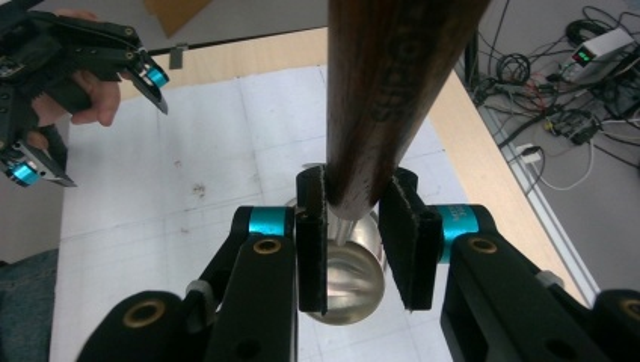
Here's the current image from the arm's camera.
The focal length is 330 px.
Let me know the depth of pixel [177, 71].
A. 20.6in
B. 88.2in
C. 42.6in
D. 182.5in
A. 20.6in
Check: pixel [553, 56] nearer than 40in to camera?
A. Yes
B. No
B. No
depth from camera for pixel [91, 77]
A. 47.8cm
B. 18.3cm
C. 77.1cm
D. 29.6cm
D. 29.6cm
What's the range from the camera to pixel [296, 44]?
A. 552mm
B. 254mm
A. 552mm
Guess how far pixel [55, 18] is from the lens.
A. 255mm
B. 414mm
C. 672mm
A. 255mm
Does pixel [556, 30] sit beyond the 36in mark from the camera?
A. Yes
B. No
A. Yes
